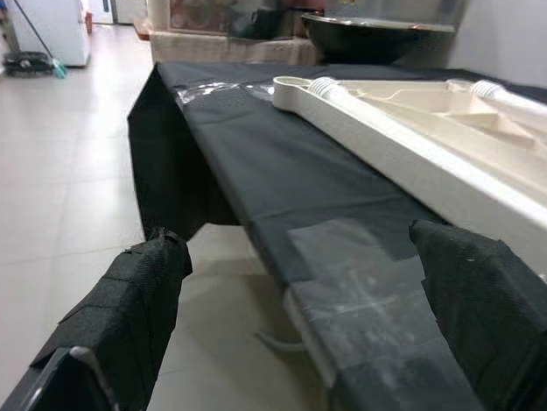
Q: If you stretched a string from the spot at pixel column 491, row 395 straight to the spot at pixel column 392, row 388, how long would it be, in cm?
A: 9.7 cm.
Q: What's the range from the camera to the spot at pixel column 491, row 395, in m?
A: 0.070 m.
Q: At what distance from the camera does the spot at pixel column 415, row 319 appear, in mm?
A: 192 mm.
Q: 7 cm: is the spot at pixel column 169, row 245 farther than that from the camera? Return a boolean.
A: True
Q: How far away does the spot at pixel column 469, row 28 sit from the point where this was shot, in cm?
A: 95.9 cm.
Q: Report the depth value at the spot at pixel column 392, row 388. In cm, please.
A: 15.6 cm.
